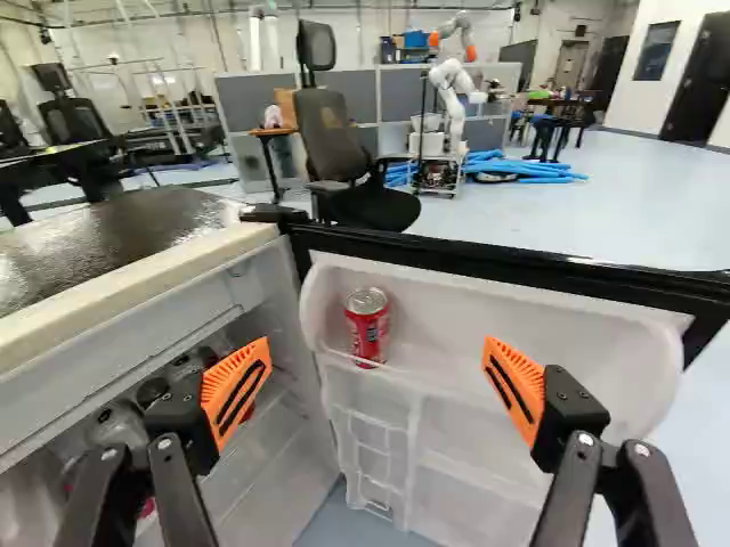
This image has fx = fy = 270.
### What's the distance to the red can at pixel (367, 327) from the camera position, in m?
0.33 metres

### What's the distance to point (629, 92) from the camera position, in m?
5.67 metres

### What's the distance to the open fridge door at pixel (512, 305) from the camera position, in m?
0.30 metres

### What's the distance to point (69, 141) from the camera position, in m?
1.91 metres

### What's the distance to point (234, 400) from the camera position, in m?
0.14 metres

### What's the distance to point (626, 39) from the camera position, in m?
5.57 metres

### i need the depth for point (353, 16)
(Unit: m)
6.28 metres

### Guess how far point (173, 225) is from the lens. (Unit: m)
0.37 metres

